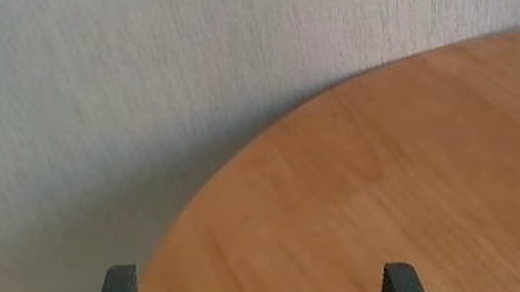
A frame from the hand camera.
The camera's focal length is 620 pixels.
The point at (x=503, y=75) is 0.0 cm above the tabletop.
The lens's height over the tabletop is 31.8 cm.
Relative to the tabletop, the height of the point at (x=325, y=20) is 5.7 cm.
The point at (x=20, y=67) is 9.5 cm above the tabletop.
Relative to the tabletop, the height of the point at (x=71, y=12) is 12.7 cm.
